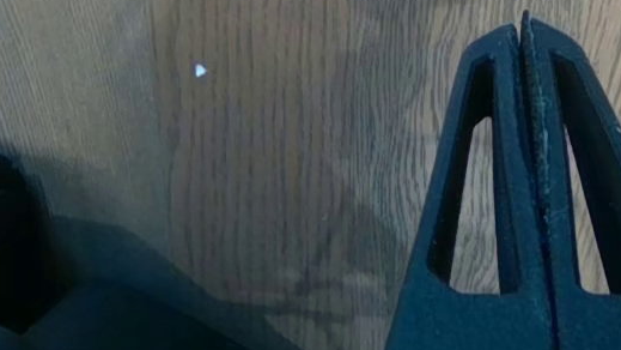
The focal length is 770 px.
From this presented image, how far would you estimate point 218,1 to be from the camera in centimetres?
45.7

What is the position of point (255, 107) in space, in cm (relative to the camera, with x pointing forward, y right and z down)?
(48.9, -3.4, -4.4)

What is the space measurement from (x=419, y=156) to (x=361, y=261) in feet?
0.306

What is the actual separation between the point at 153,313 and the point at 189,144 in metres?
0.106

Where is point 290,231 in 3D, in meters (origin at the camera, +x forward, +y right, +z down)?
(0.534, -0.013, 0.036)

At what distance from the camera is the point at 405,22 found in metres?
0.437

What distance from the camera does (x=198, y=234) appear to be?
0.552m

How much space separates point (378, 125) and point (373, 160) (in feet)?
0.082

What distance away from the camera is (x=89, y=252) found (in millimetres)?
579

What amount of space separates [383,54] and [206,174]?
149 millimetres

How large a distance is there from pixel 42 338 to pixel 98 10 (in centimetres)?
18.7

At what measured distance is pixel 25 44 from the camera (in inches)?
19.74

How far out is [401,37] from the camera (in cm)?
44.3

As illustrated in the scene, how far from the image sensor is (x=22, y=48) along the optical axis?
1.651 feet

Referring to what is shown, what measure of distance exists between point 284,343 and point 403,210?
0.149 meters

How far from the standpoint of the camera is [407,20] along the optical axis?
1.432 ft

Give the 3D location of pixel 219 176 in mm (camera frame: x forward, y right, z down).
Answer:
(523, -59, -1)

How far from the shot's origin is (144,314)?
0.507 metres
